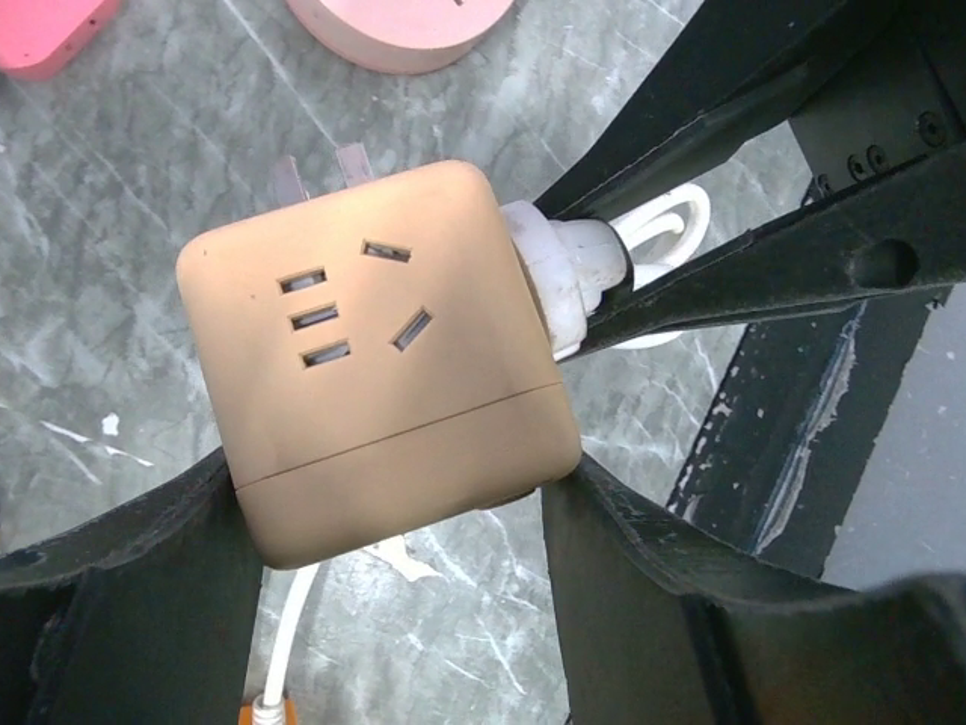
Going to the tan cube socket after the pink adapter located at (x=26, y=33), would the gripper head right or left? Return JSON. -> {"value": "right"}
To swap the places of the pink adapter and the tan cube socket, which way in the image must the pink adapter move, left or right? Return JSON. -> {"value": "right"}
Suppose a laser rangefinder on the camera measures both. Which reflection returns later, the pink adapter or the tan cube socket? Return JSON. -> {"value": "the pink adapter"}
